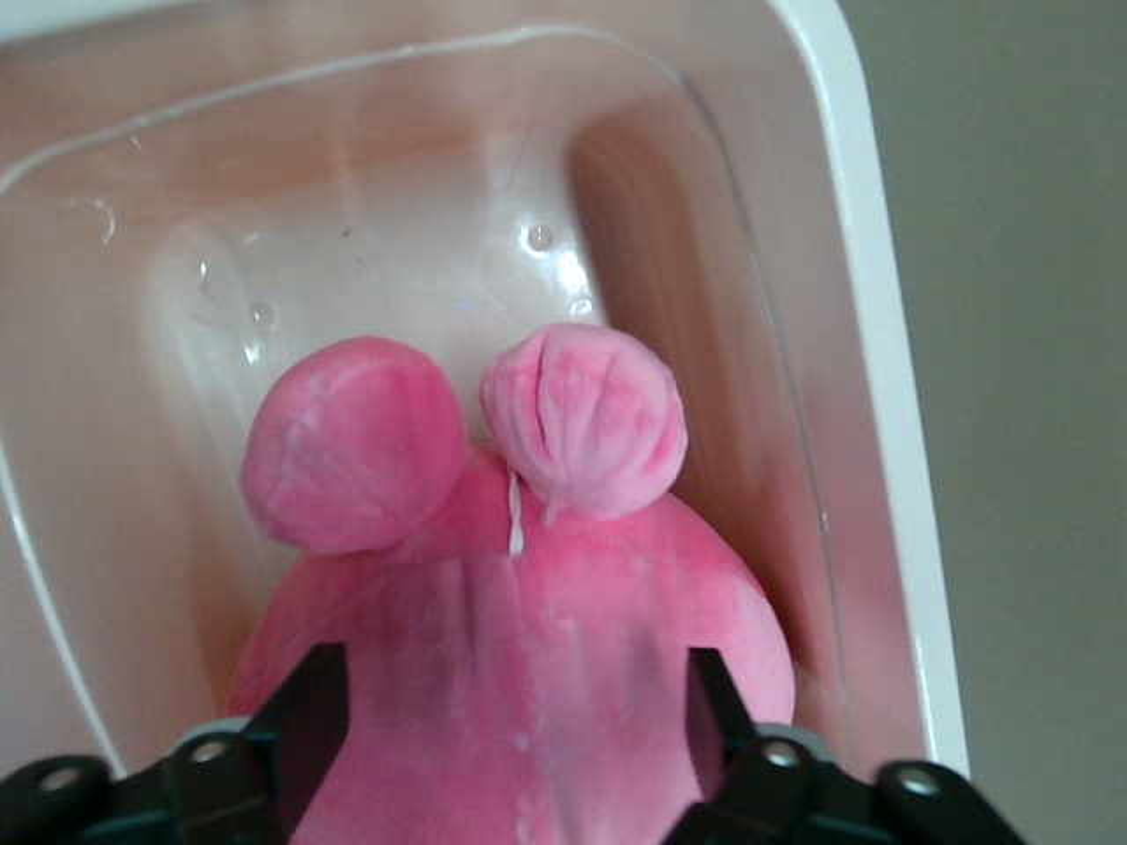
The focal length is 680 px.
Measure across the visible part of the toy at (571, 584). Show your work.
Physical size ≈ 13.7 cm
Edge pixels: (280, 584), (758, 584)
Size in pixels = 758 - 280 = 478 px
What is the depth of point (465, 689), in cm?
16.9
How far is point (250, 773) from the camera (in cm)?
10.5
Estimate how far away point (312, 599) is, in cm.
18.1
